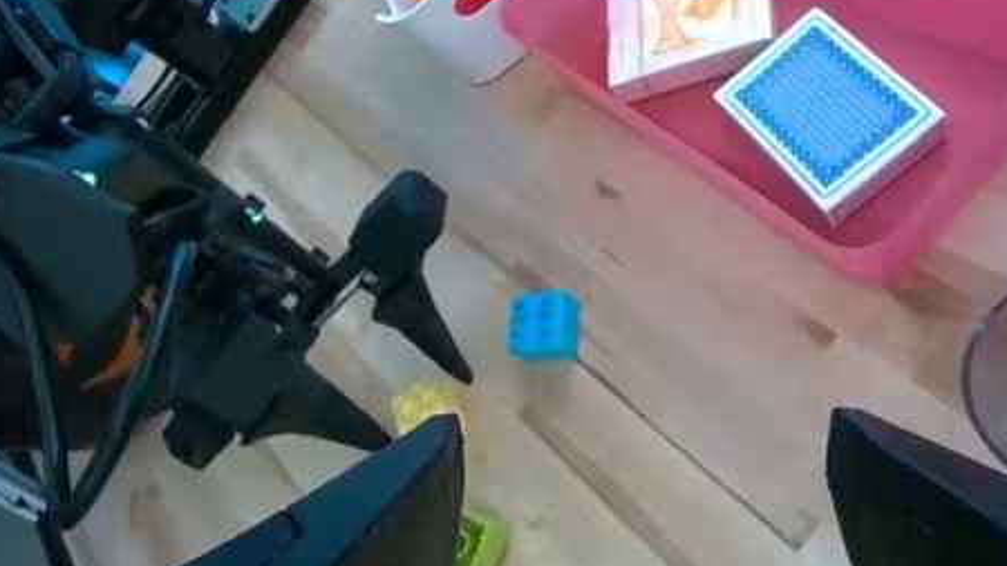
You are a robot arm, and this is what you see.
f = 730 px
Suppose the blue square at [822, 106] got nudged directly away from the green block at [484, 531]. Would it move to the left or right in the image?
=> right
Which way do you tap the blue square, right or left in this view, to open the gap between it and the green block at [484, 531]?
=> right
